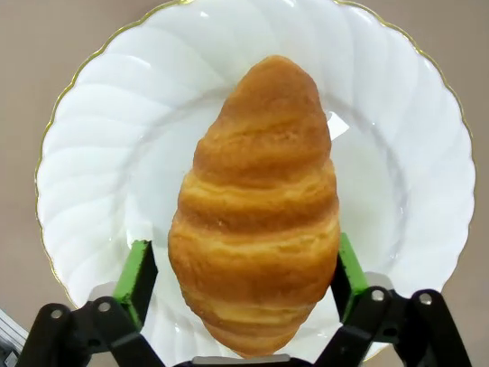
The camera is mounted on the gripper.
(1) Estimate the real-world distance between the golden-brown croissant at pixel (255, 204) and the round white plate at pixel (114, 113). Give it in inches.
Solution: Approximately 2.8in
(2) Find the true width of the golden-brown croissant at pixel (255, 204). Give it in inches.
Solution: Approximately 2.4in
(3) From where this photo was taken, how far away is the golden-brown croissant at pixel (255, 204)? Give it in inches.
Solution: Approximately 4.1in
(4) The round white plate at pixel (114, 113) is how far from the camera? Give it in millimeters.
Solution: Approximately 130mm
